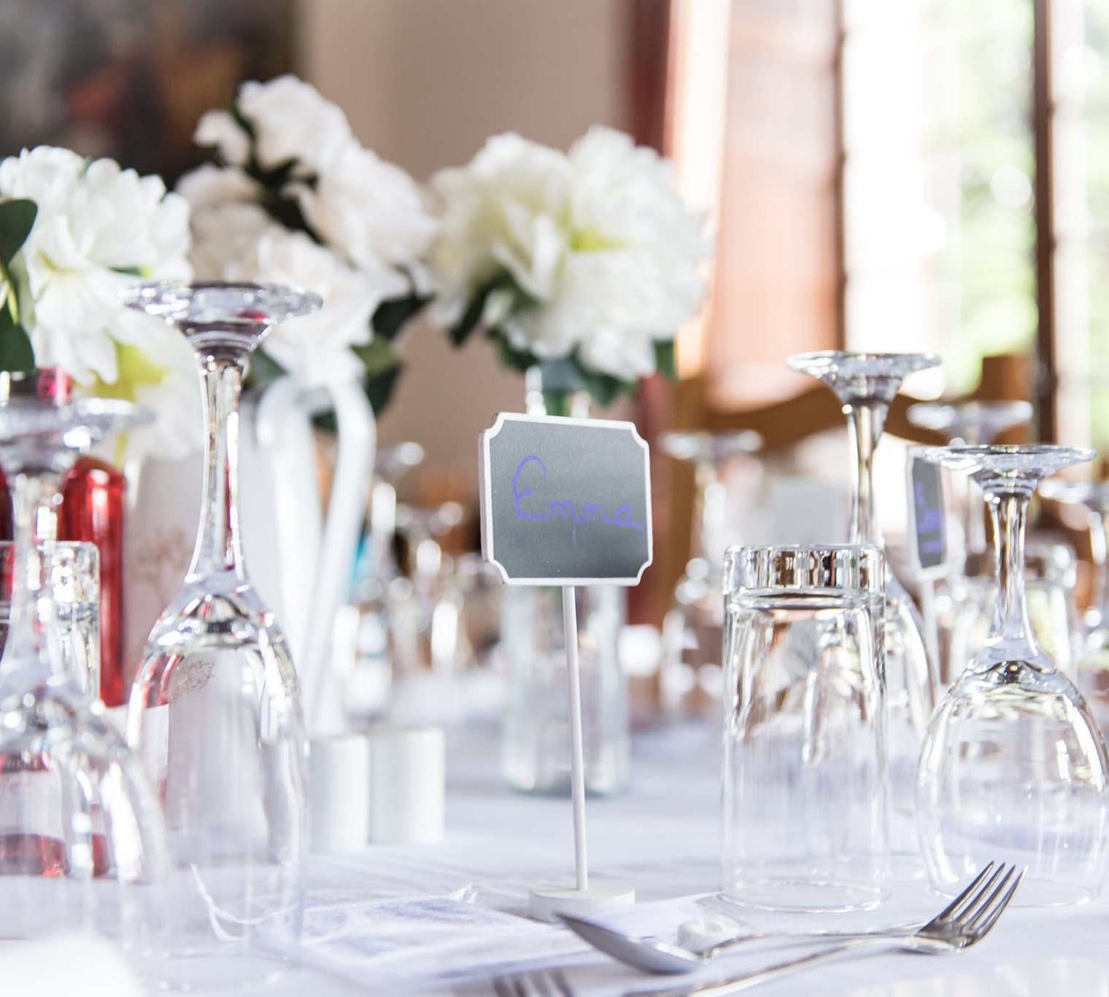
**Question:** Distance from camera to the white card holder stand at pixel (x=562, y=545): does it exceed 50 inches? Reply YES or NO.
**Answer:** NO

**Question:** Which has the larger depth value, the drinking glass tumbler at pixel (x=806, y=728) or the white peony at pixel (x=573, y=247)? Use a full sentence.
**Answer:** From the camera's viewpoint, the farther of the drinking glass tumbler at pixel (x=806, y=728) and the white peony at pixel (x=573, y=247) is the white peony.

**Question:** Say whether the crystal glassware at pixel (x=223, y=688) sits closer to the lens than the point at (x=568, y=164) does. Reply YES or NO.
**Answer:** YES

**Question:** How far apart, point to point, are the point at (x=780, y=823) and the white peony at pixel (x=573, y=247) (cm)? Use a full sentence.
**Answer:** Going straight from the point at (x=780, y=823) to the white peony at pixel (x=573, y=247) covers 34.3 centimetres.

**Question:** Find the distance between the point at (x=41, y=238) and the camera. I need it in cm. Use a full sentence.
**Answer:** Seen from the camera, the point at (x=41, y=238) lies at a depth of 77.4 centimetres.

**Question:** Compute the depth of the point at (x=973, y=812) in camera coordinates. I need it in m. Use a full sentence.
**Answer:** In camera coordinates, the point at (x=973, y=812) has a depth of 0.727 metres.

